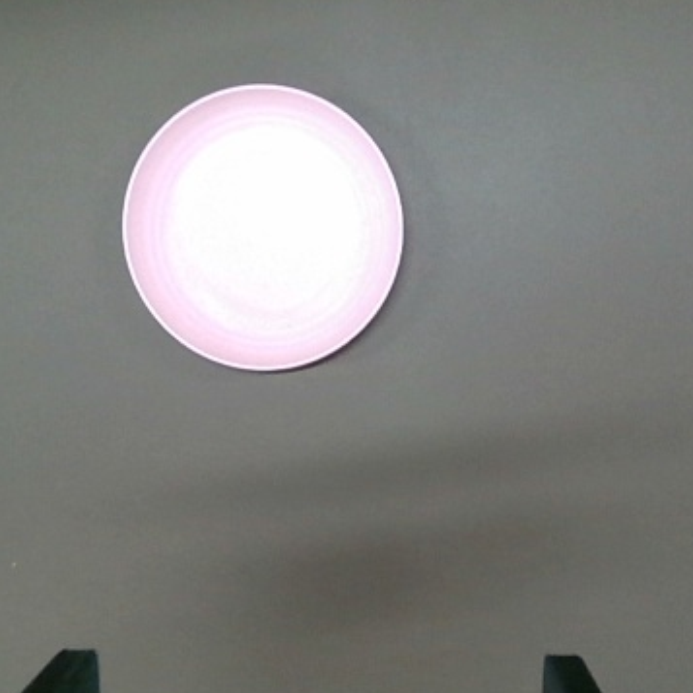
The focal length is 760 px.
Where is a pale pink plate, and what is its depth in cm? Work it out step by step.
Pixel: (263, 216)
Edge pixels: (262, 86), (262, 369)
Apparent size = 369 − 86 = 283 px
Physical size ≈ 19.7 cm
Depth = focal length × physical size / apparent size = 760 × 19.7 / 283 = 52.9 cm
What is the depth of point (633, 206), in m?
0.541
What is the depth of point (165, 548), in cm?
57.7
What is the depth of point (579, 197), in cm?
54.1
